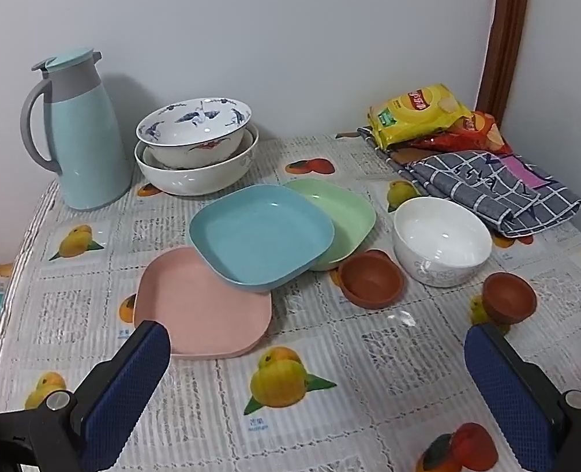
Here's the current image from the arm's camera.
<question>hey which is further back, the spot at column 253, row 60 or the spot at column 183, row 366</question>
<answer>spot at column 253, row 60</answer>
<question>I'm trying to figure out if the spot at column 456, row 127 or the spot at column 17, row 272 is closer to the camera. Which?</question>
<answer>spot at column 17, row 272</answer>
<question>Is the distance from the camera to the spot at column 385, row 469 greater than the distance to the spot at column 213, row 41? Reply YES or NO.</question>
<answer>NO</answer>
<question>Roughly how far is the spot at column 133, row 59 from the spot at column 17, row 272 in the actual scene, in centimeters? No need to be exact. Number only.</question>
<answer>38</answer>
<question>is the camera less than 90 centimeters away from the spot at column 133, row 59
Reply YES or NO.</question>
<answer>YES</answer>
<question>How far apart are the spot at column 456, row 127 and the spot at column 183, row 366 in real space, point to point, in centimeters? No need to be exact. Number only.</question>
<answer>60</answer>
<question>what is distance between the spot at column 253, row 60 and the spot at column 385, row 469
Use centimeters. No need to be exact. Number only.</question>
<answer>62</answer>
